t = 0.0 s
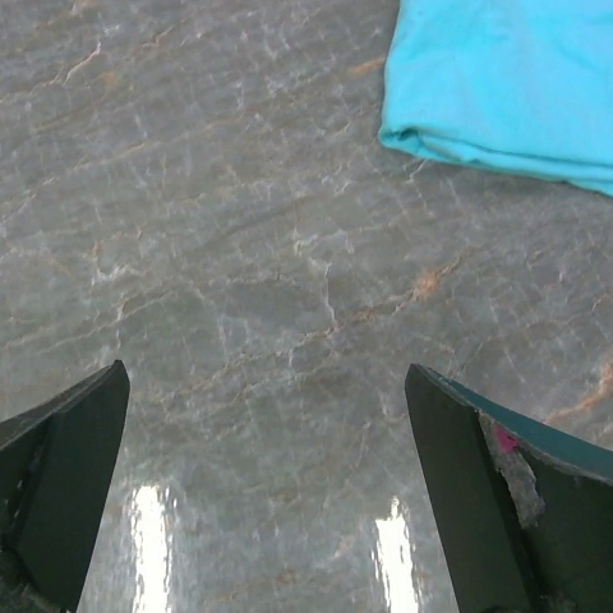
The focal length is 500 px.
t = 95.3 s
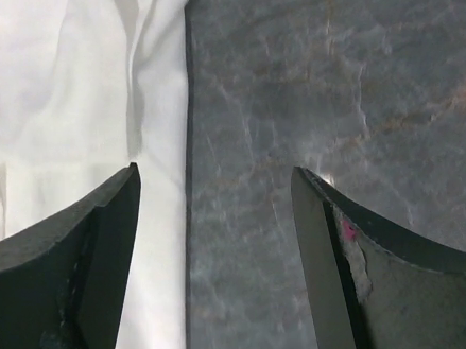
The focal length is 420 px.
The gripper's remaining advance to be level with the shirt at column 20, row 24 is 13 centimetres.
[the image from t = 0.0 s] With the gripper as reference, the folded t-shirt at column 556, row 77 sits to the right.
